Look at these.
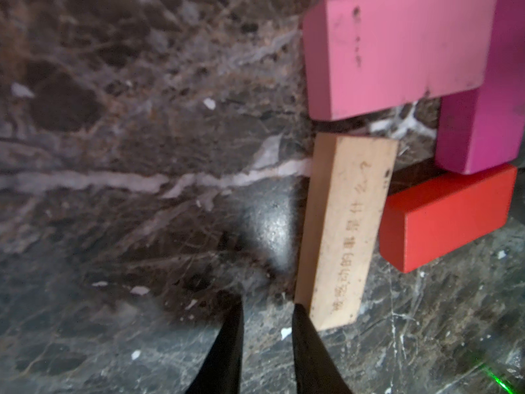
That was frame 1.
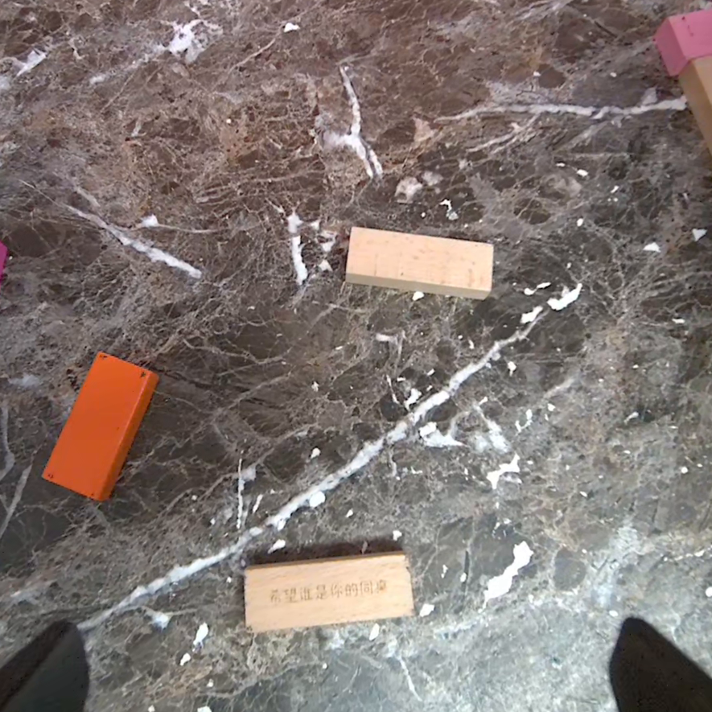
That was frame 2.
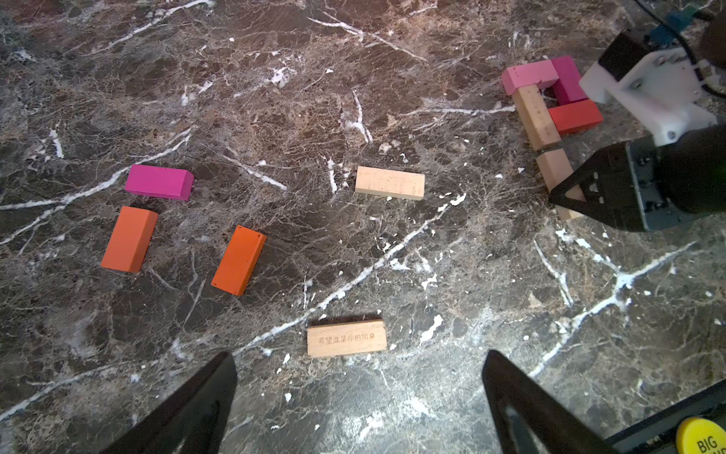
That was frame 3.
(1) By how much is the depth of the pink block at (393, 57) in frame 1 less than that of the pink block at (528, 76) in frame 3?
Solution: 25.0 cm
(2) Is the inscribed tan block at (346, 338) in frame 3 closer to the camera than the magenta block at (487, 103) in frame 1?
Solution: no
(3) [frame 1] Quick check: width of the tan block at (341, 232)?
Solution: 2.8 cm
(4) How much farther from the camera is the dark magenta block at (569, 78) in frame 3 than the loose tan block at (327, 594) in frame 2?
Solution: 7.5 cm
